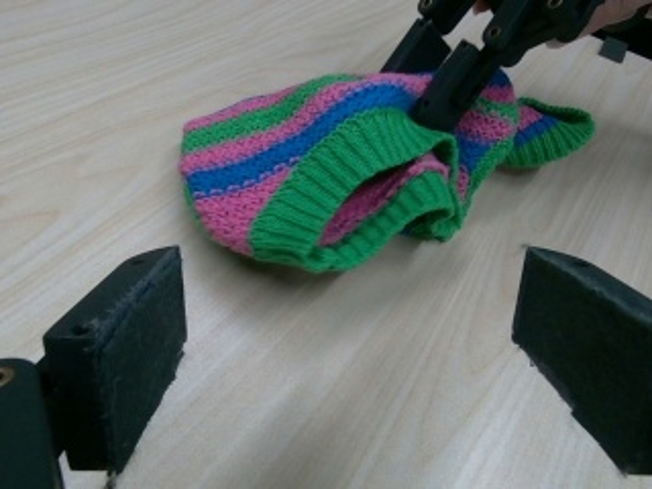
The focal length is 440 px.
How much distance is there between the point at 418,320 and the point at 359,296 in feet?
0.083

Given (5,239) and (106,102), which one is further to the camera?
(106,102)

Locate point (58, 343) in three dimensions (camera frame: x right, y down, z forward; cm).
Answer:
(-4.0, 1.5, 6.3)

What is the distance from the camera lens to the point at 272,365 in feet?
0.505

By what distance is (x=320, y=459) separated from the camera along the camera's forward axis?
0.138m

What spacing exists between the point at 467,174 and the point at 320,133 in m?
0.069

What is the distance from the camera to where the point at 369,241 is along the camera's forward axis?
0.540ft

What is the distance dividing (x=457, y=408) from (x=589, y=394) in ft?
0.286

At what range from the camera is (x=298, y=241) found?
5.98 inches

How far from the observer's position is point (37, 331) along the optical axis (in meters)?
0.145

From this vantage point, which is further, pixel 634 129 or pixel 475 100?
pixel 634 129

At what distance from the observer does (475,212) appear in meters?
0.225

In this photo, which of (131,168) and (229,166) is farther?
(131,168)

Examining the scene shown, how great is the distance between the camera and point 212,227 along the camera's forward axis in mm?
161

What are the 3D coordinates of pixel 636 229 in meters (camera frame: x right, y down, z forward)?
(0.167, -0.008, 0.242)

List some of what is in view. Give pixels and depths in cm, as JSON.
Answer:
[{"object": "ribbed cuff", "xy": [359, 192], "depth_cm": 17.2}]

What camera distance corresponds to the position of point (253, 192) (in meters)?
0.163
